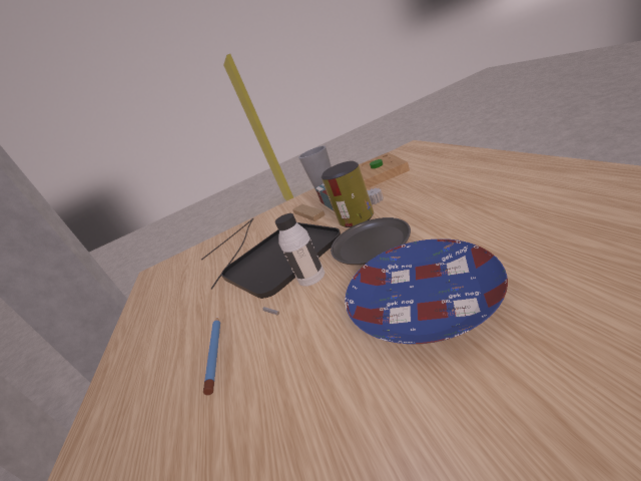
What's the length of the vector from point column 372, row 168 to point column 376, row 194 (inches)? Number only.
7
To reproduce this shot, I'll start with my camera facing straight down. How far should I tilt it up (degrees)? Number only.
64
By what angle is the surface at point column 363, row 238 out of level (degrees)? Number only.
0
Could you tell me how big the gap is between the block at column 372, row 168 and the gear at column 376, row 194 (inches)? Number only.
3
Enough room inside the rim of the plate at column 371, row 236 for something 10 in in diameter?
no
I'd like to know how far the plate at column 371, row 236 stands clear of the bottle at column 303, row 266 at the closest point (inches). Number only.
1
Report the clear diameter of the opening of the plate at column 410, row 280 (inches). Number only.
7
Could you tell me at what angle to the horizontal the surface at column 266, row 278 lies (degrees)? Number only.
0
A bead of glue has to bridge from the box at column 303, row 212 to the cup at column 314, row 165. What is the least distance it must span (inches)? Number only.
3
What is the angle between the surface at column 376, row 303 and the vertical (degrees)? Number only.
90
